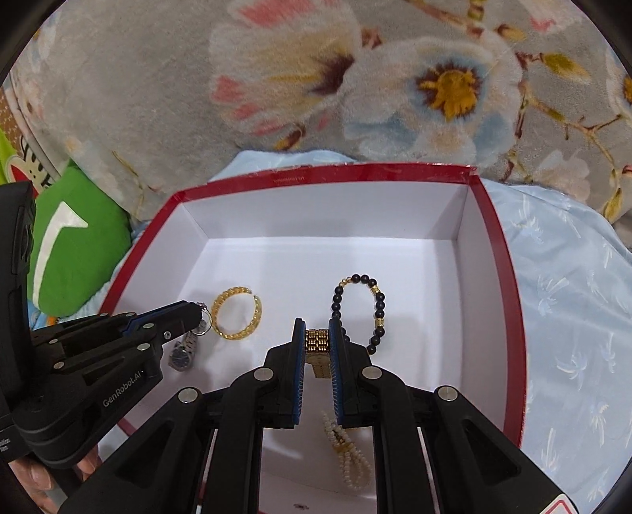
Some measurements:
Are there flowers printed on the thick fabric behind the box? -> yes
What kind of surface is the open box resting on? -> light blue patterned fabric
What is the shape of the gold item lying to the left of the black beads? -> a round ring
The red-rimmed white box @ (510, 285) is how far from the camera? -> 4.0 inches
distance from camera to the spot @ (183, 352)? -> 8.4 inches
